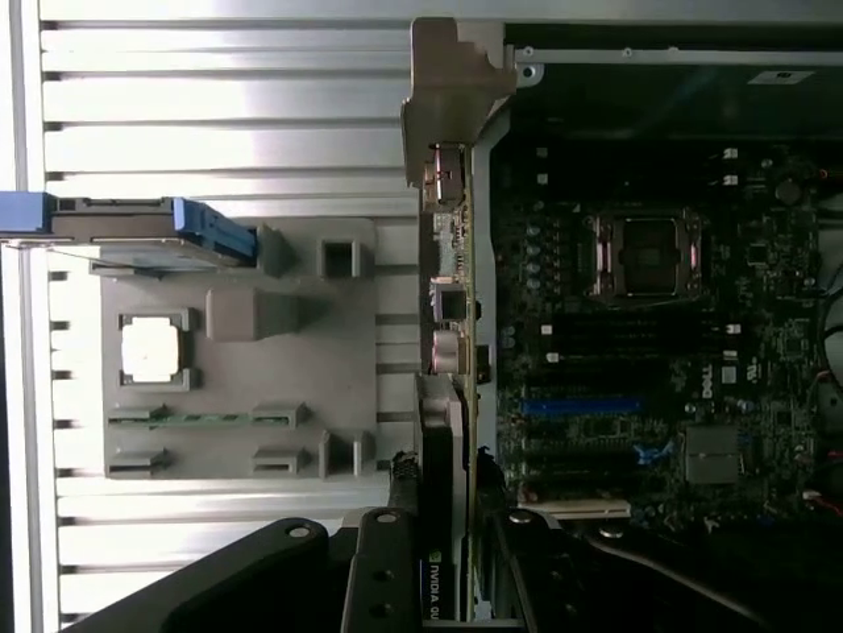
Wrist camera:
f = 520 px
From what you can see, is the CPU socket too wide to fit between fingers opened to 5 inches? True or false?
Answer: false
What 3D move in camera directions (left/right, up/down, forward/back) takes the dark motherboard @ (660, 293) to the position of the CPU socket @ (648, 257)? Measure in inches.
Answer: left by 0.4 inches, up by 1.1 inches, back by 0.0 inches
